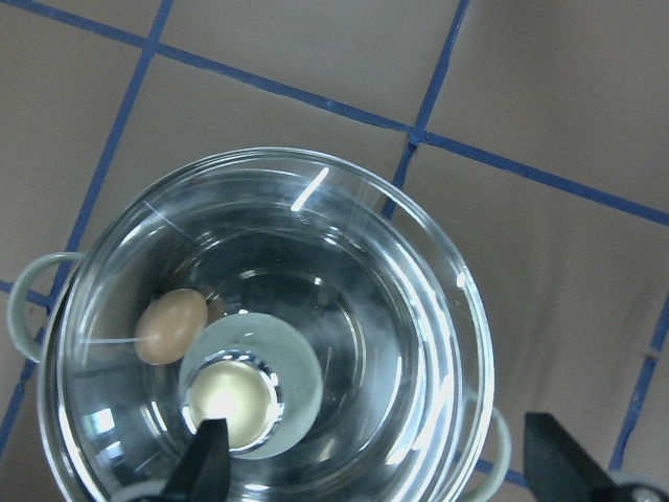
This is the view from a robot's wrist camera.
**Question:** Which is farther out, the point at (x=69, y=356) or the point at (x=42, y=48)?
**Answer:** point at (x=42, y=48)

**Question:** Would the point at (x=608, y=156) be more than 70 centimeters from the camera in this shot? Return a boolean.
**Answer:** False

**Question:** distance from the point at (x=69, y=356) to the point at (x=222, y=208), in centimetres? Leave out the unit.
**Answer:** 12.1

